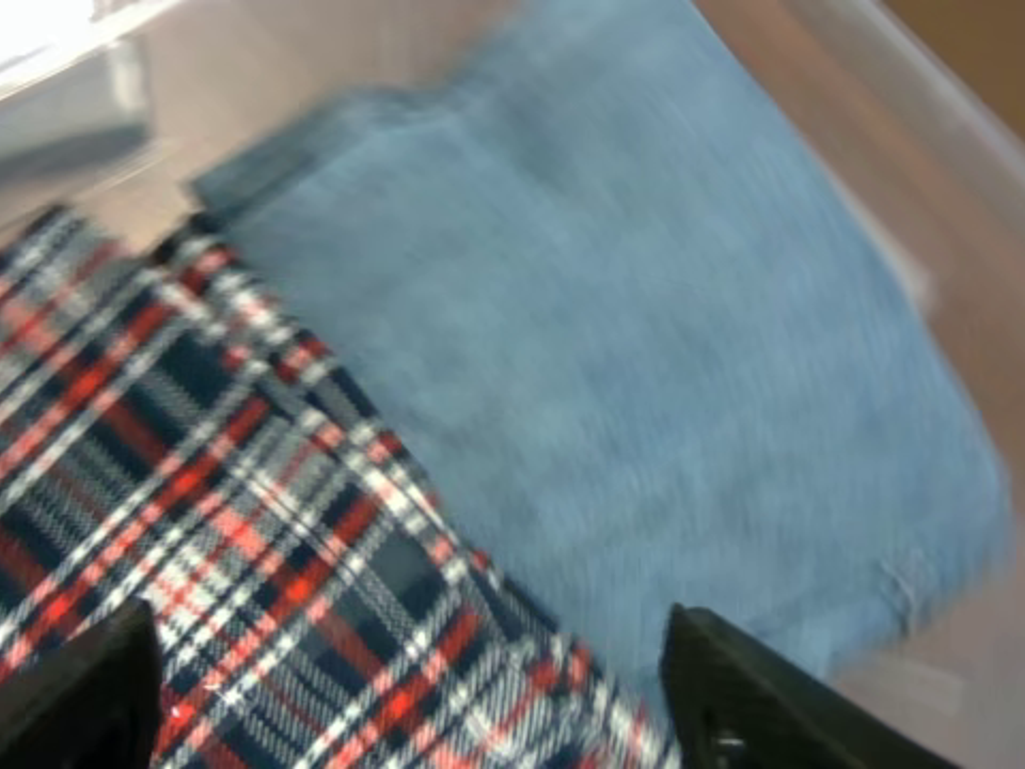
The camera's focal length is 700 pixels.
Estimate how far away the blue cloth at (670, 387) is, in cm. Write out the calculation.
Physical size ≈ 20.0 cm
Edges: (437, 90), (872, 644)
Size in the image = √((872 - 437)² + (644 - 90)²) = 704 px
Distance = focal length × physical size / size in the image = 700 × 20.0 / 704 = 19.9 cm
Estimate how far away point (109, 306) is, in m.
0.171
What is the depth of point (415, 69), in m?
0.325
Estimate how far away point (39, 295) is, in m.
0.165
